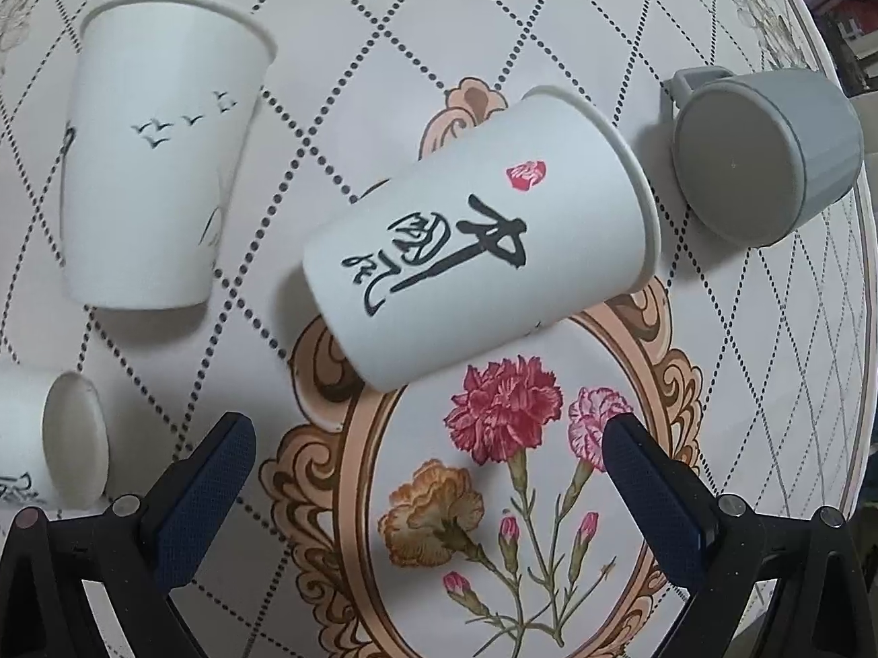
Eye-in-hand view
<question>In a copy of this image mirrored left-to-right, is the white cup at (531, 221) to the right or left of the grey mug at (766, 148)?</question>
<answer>Right.</answer>
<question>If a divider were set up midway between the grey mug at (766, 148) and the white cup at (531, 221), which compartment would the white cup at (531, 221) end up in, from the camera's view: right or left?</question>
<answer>Left.</answer>
